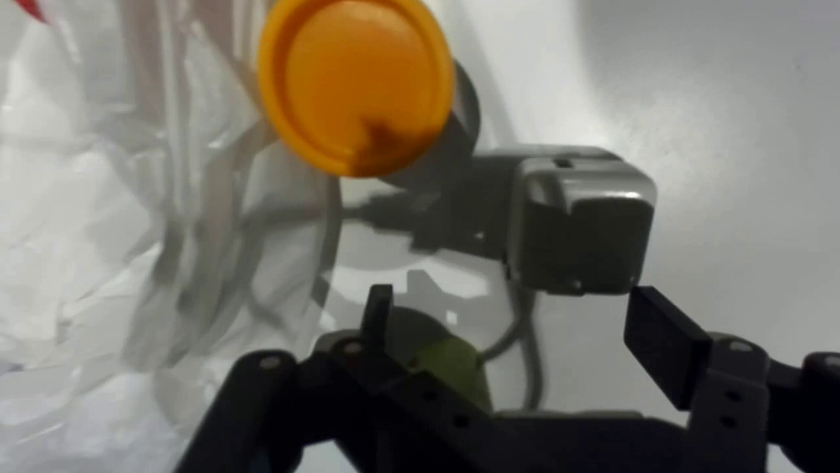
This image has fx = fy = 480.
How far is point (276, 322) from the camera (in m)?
0.218
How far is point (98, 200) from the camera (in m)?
0.206
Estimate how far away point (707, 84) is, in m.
0.171
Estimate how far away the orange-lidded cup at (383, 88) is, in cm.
12.3
